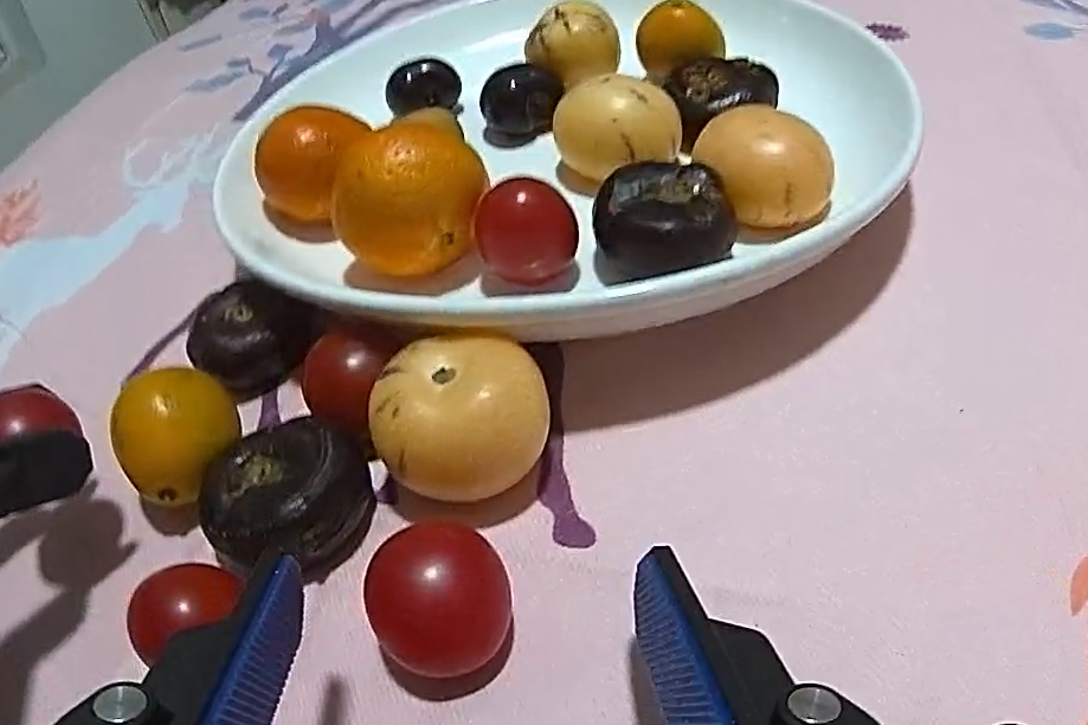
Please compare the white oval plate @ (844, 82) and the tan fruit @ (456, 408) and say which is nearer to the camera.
tan fruit

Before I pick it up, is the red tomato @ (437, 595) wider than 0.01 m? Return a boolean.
true

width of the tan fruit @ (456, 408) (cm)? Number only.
4

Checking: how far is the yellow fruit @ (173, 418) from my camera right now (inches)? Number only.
7

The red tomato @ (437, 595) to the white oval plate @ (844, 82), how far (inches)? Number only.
9

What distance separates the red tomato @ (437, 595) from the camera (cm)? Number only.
13

